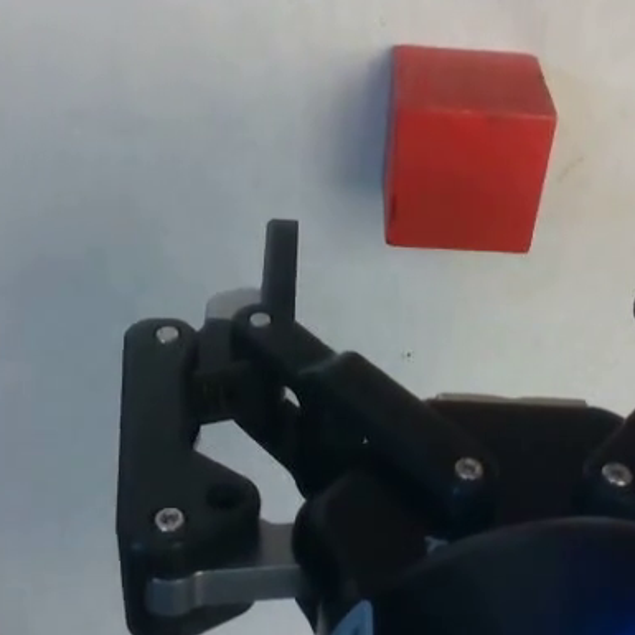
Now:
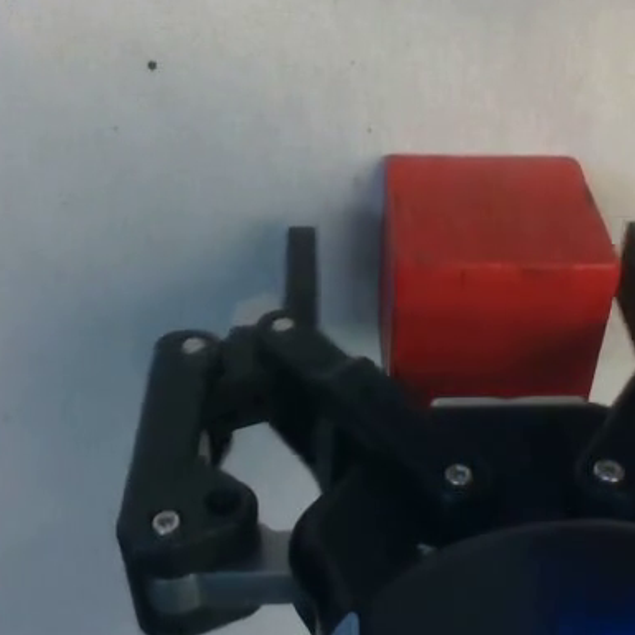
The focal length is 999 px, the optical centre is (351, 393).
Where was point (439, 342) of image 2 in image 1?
[424, 173]
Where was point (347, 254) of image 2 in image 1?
[360, 125]
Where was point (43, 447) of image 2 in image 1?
[113, 277]
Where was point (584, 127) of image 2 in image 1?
[541, 32]
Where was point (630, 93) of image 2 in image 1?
[575, 6]
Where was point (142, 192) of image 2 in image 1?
[211, 63]
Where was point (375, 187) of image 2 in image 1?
[385, 70]
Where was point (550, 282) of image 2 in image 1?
[505, 128]
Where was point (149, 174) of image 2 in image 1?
[217, 48]
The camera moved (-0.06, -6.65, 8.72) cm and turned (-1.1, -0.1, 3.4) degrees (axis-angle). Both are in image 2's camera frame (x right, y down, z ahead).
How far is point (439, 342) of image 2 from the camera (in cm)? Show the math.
Match in image 1: (424, 173)
Lens distortion: small
Without the rotation = (424, 173) rotated by (1.1, 0.1, -3.4) degrees = (412, 149)
Shift in y = 149 - 342 = -193 px
Pixels from centre = 149 - 393 = -244 px
Depth = (focal length · move down - pixels from centre · move ahead) / shift = (999 · (-6.65) - (-244) · 8.72) / (-193) = (-6643.35 - (-2127.68)) / (-193) = -4515.67 / (-193) = 23.4 cm
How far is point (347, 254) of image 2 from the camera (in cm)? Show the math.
Match in image 1: (360, 125)
Lens distortion: small
Without the rotation = (360, 125) rotated by (1.1, 0.1, -3.4) degrees = (345, 104)
Shift in y = 104 - 254 = -150 px
Pixels from centre = 104 - 393 = -289 px
Depth = (focal length · move down - pixels from centre · move ahead) / shift = (999 · (-6.65) - (-289) · 8.72) / (-150) = (-6643.35 - (-2520.08)) / (-150) = -4123.27 / (-150) = 27.5 cm
